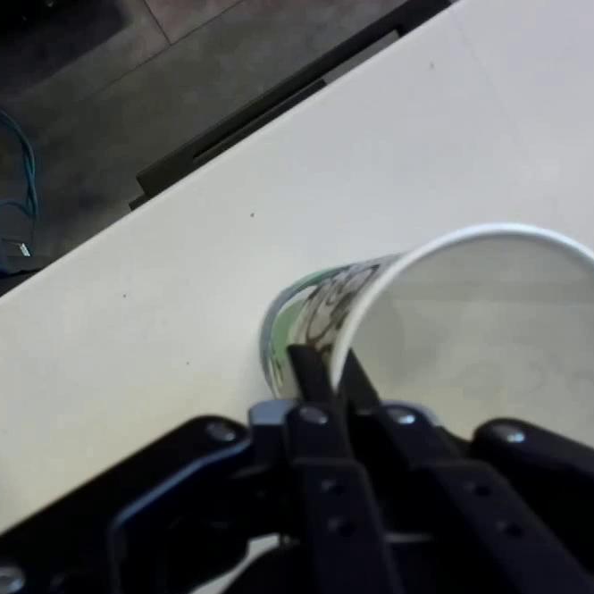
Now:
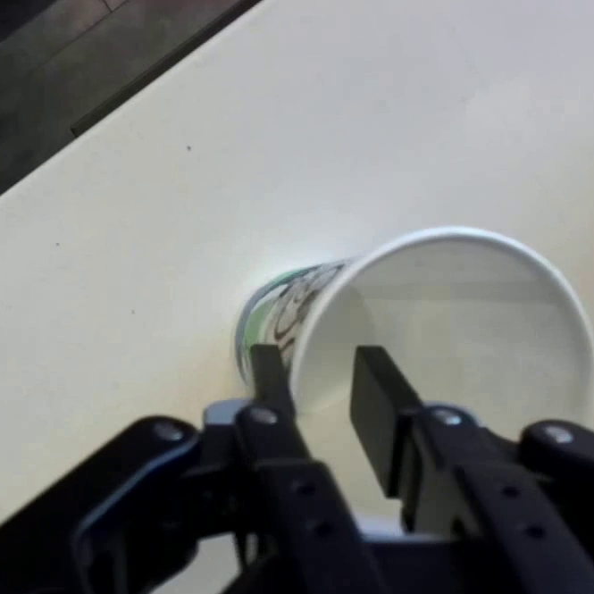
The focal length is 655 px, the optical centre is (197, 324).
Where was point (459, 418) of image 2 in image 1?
on the gripper
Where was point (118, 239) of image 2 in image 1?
[181, 295]
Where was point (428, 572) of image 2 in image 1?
on the gripper
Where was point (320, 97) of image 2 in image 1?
[380, 174]
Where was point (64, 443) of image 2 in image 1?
hidden
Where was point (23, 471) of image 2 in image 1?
hidden
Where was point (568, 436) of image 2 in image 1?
on the gripper
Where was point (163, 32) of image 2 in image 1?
[219, 67]
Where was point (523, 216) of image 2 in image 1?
hidden
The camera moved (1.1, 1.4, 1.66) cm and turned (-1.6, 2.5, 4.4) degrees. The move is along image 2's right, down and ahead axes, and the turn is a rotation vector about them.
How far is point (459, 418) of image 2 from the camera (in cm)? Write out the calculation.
Same point in image 1: it moves with the camera, so can't triangulate
Estimated depth: about 12.9 cm
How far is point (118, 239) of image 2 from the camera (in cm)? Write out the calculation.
Same point in image 1: (181, 295)
Lens distortion: small
With the camera's turn undone = (181, 295) rotated by (1.6, -2.5, -4.4) degrees = (149, 279)
Disparity in y = 279 - 239 = 40 px
Pixels from centre = 279 - 324 = -45 px
Depth = (focal length * move down - pixels from centre * move ahead) / disparity = (655 * 1.4 - (-45) * 1.66) / 40 = (917 - (-74.7)) / 40 = 991.7 / 40 = 24.8 cm
